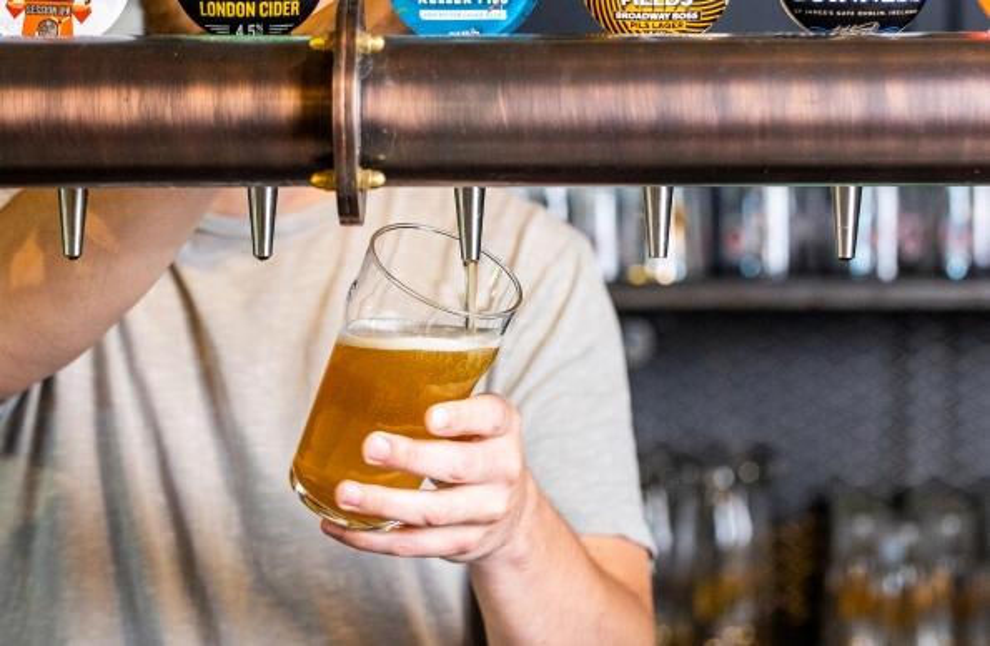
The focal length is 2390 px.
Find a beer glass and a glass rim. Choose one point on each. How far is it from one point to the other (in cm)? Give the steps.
Beer glass: pixel (400, 358), depth ≈ 127.0 cm
Glass rim: pixel (430, 300), depth ≈ 128.0 cm
Gap across the image ≈ 3.5 cm
Depth gap = 128.0 - 127.0 = 1.0 cm
Straight-line distance = √(gap across the image² + depth gap²) = √(3.5² + 1.0²) = 3.6 cm
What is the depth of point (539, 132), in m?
1.005
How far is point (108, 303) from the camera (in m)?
1.374
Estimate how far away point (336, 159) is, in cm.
99.7
